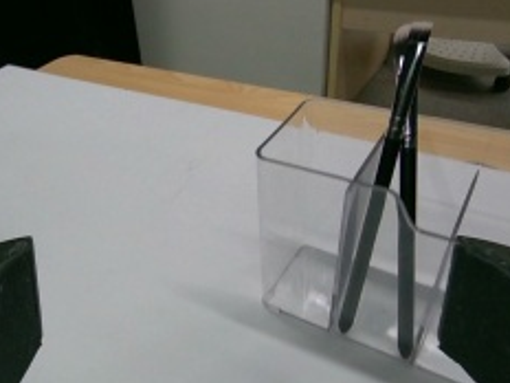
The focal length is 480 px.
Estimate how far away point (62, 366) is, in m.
0.257
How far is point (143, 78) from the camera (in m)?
0.587
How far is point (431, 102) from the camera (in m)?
1.614
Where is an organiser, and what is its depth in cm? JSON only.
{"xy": [355, 263], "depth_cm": 21.1}
